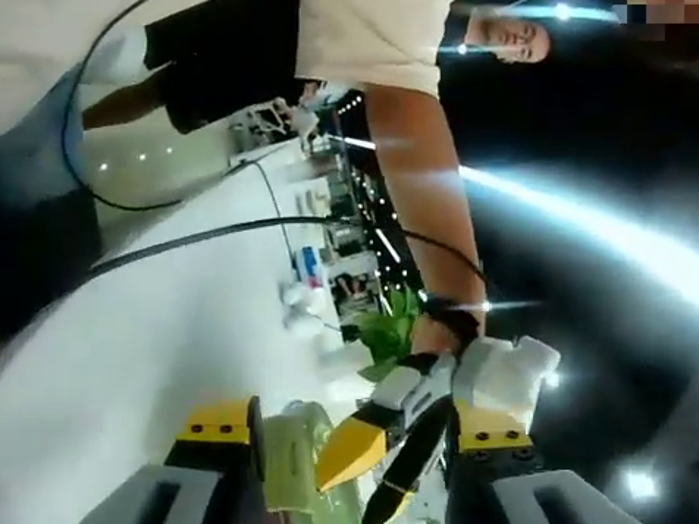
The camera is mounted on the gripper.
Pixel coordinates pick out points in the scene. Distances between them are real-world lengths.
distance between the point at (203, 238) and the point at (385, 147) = 0.207 m.
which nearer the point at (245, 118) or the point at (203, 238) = The point at (203, 238).
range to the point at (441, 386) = 0.201 m.
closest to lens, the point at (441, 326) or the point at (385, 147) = The point at (441, 326).
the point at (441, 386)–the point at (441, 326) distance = 0.065 m.
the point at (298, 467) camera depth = 0.125 m.
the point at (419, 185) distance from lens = 0.285 m.
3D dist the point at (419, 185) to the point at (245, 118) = 2.765 m.
